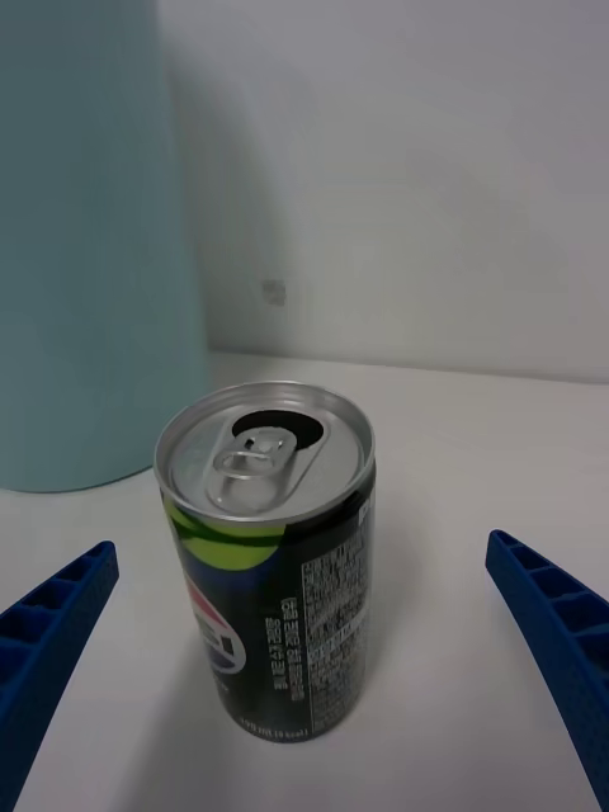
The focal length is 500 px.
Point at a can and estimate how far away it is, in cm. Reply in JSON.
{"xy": [273, 558], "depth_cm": 10.4}
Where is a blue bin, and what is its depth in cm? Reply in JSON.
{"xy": [90, 253], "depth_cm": 20.2}
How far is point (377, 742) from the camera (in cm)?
15.5
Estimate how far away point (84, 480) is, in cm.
25.3
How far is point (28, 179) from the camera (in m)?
0.18
